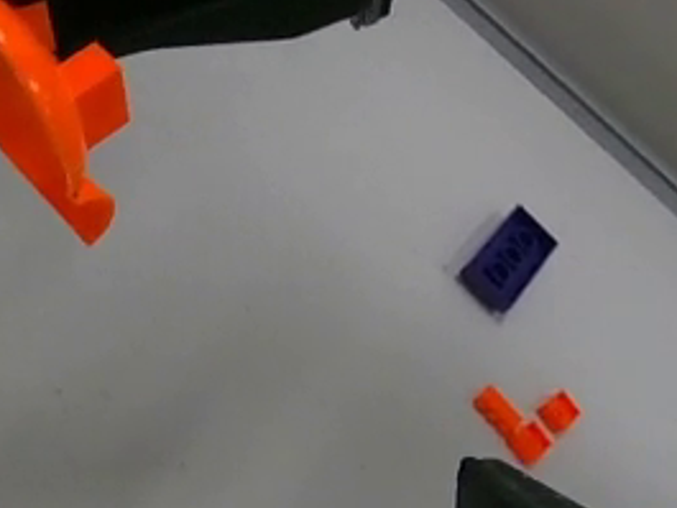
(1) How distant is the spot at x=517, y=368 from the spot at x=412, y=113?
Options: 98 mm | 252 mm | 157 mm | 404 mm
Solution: 157 mm
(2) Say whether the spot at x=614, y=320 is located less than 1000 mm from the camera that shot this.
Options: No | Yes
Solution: Yes
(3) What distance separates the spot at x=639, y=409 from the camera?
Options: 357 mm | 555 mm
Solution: 555 mm
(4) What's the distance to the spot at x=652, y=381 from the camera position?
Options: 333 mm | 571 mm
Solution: 571 mm
